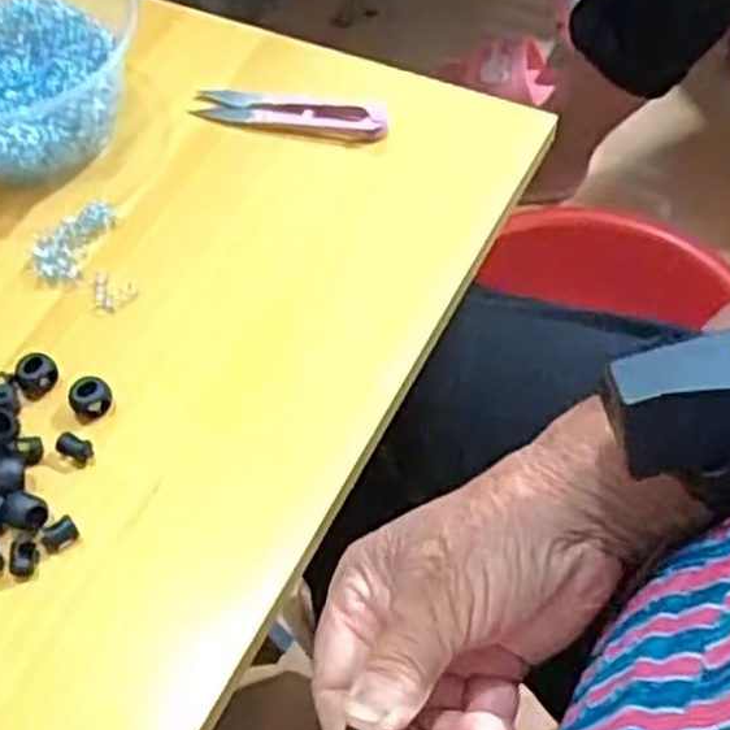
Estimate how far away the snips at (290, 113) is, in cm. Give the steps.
Opposite edges: (193, 106), (388, 127)
True size ~ 10.0 cm
Size in the image = sqrt((388 - 193)**2 + (127 - 106)**2) = 196 px
Focal length ~ 970 px
Distance from the camera = focal length * true size / size in the image = 970 * 10.0 / 196 = 49.5 cm
